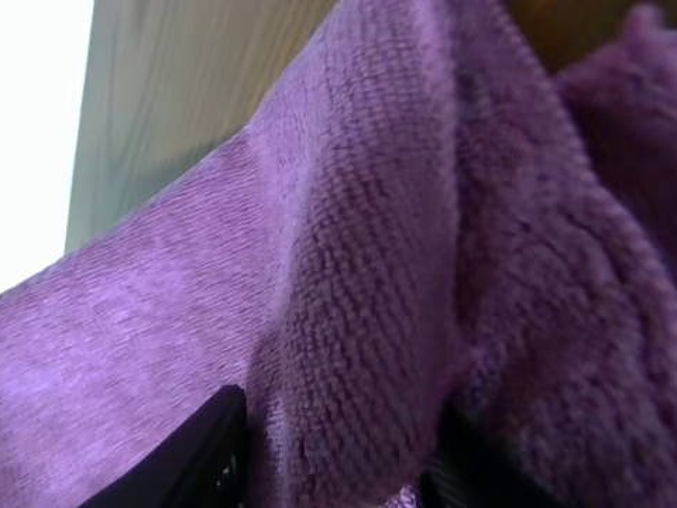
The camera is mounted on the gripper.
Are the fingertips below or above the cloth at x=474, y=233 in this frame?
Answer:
below
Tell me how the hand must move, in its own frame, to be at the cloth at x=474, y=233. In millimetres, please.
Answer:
26 right, 41 up and 3 forward
